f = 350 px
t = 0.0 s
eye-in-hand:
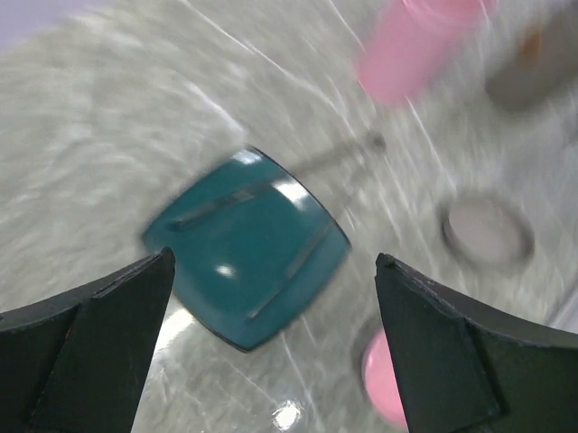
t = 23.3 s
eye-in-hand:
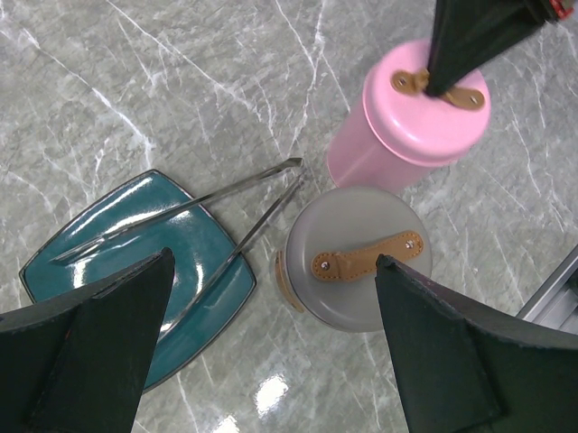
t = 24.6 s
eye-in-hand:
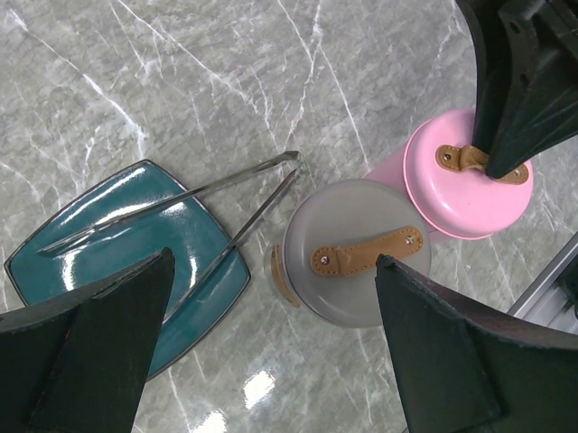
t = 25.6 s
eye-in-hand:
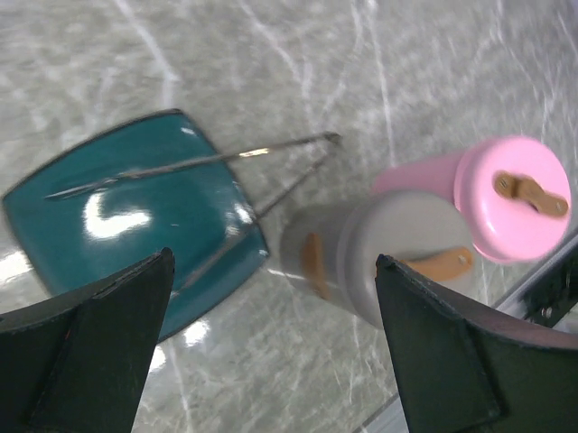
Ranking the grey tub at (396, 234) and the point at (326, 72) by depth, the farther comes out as the point at (326, 72).
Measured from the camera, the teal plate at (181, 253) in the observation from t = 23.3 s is 15 in away.
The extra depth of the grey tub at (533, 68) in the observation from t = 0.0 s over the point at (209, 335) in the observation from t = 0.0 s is 4 in.
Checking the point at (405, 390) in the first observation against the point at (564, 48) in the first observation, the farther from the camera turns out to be the point at (564, 48) in the first observation.
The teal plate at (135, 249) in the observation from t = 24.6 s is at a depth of 14 in.
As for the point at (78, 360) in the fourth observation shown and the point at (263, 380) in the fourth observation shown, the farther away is the point at (263, 380) in the fourth observation shown.
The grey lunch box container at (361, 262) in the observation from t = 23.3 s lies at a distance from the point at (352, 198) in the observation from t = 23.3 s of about 2 in.
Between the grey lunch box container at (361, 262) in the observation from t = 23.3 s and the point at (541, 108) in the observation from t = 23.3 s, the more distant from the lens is the point at (541, 108) in the observation from t = 23.3 s.
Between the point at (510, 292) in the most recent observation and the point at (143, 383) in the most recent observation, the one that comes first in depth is the point at (143, 383) in the most recent observation.
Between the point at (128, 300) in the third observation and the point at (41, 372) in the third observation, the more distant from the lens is the point at (128, 300) in the third observation.
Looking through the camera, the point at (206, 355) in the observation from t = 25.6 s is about 14 in away.
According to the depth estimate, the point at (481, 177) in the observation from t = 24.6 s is 11 in from the camera.
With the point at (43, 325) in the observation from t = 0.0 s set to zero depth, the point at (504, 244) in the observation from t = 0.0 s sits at 15 in.
